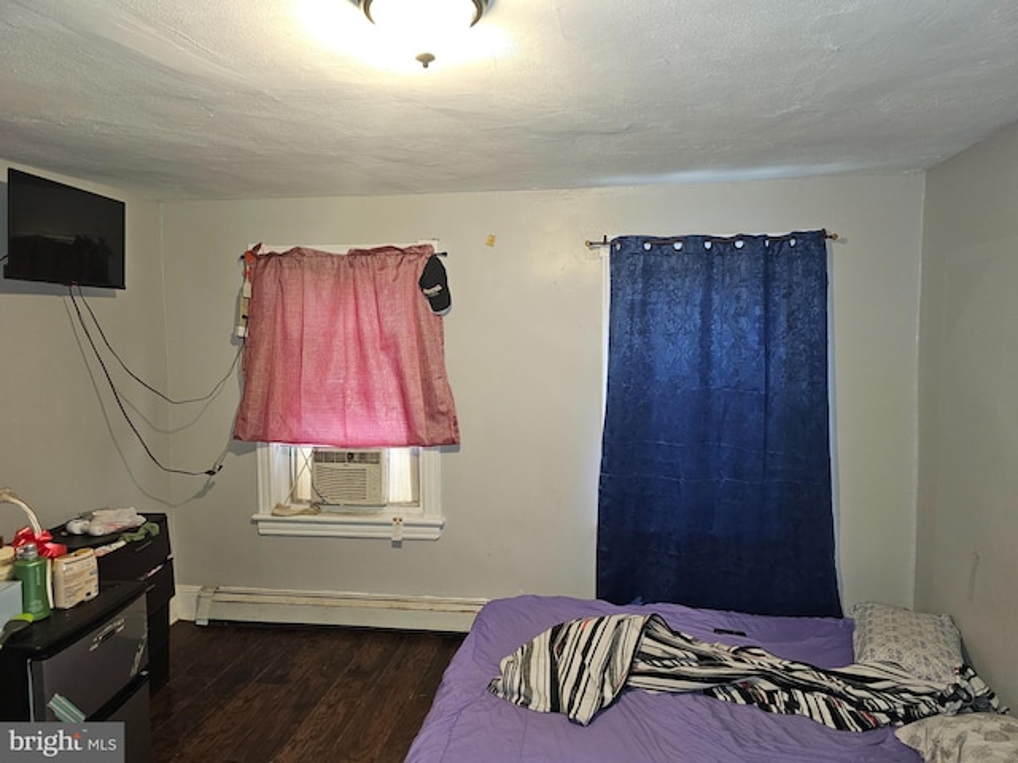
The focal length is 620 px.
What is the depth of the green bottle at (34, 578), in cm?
204.3
